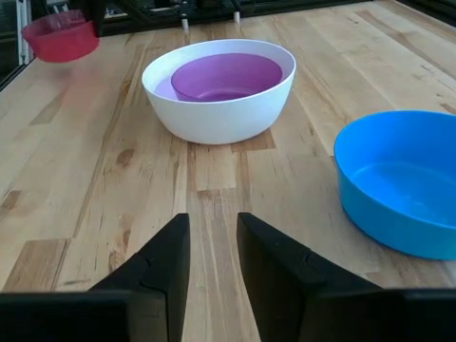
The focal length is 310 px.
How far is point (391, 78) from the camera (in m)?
0.385
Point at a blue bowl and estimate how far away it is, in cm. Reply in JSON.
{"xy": [411, 155], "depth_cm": 25.5}
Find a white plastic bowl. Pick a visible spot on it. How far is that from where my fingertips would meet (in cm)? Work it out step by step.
Where the fingertips would meet: at (214, 224), depth ≈ 10.9 cm
White plastic bowl: at (223, 122), depth ≈ 29.5 cm
Ahead = object depth − fingertip depth = 29.5 − 10.9 = 18.6 cm
Right of the fingertips ≈ 2.7 cm
Down from the fingertips ≈ -6.6 cm
Total distance = √(ahead² + right² + down²) = √(18.6² + 2.7² + (-6.6)²) = 19.9 cm
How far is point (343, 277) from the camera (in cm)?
6.1
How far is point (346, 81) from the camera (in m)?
0.394
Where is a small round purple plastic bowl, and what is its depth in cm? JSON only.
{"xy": [227, 76], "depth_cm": 39.4}
